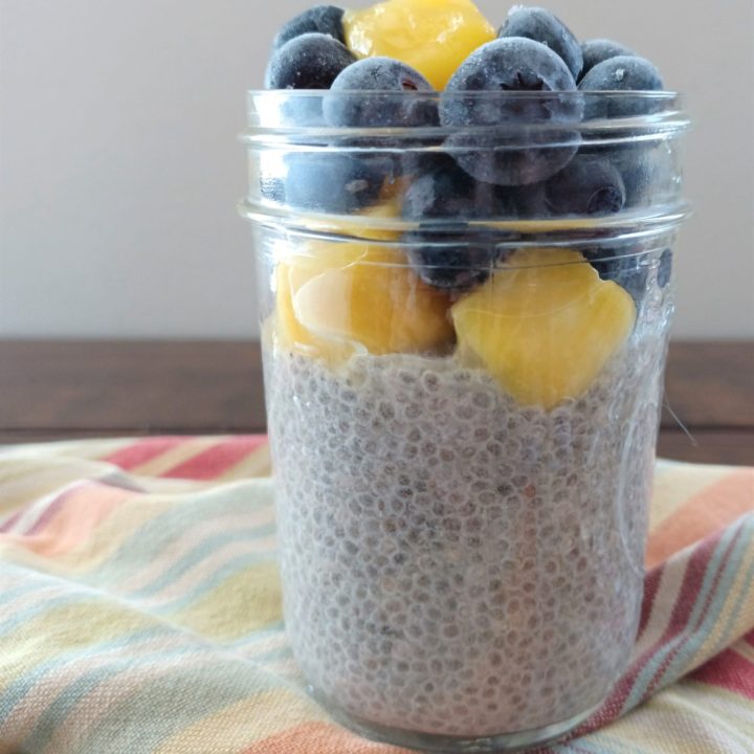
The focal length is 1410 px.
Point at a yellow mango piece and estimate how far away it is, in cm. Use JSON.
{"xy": [544, 326], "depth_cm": 22.7}
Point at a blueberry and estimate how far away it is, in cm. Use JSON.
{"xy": [512, 103], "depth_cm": 21.6}
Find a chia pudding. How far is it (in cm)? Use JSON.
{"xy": [463, 533], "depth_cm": 23.9}
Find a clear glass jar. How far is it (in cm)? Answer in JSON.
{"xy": [463, 406], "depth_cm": 23.1}
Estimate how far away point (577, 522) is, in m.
0.246
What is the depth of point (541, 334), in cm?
22.8
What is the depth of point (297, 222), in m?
0.239
